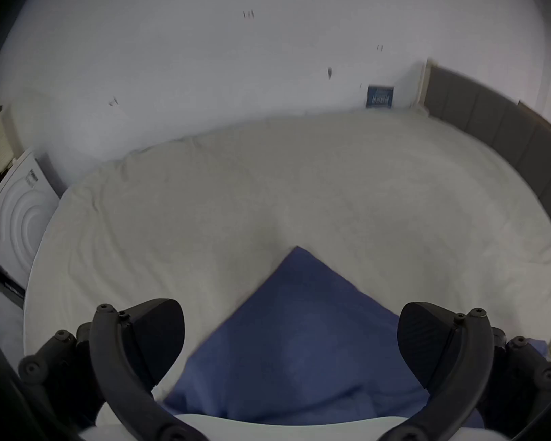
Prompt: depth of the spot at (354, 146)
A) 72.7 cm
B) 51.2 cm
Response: B)

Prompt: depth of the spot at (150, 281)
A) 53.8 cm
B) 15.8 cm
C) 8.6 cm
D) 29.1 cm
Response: D)

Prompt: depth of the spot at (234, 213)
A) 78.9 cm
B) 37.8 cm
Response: B)

